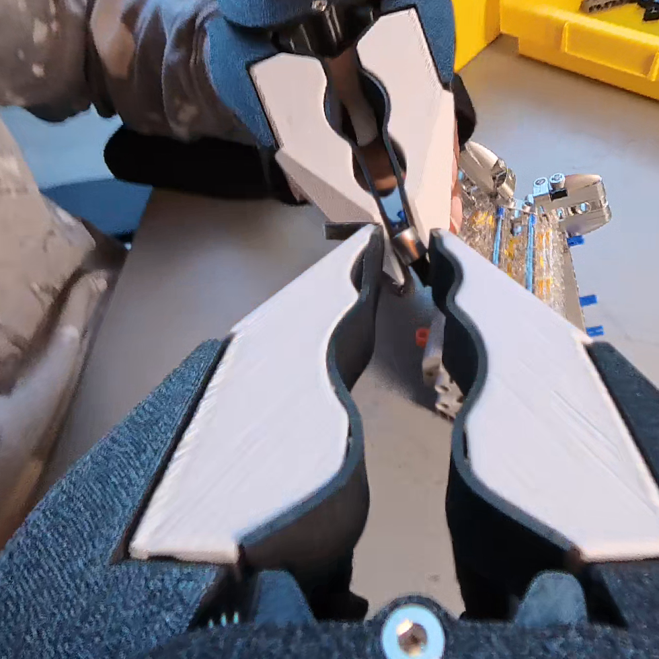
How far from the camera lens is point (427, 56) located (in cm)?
17.8

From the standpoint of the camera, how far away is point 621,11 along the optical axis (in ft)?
1.496

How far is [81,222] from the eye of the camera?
403mm

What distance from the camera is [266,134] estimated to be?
0.609ft

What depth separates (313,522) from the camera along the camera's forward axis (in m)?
0.070

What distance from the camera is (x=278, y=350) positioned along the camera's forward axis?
9.7 cm

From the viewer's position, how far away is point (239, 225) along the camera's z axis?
1.278 feet

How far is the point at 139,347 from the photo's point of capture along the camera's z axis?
0.343 metres
